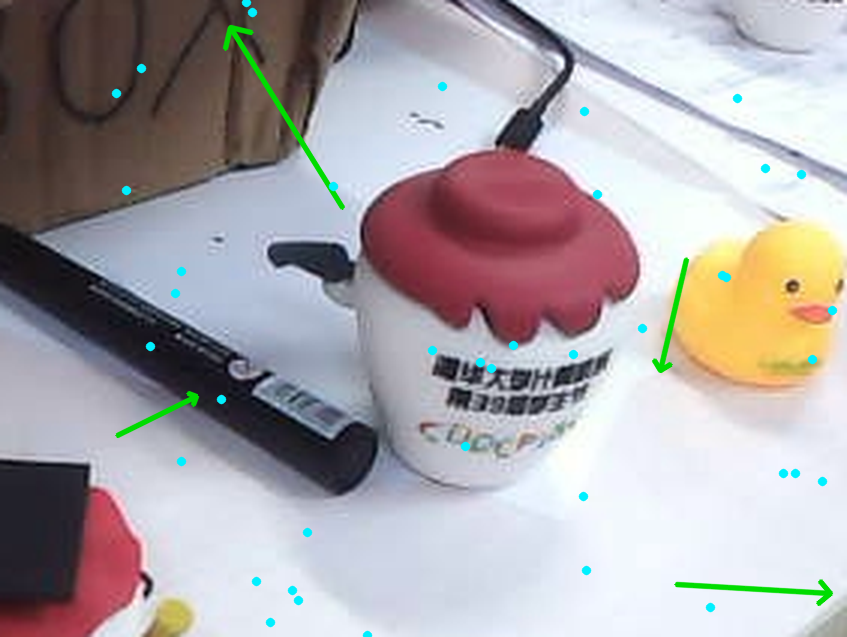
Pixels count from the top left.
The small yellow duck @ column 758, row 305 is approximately 1.8 in in width.
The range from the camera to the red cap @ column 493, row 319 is 11.4 in.
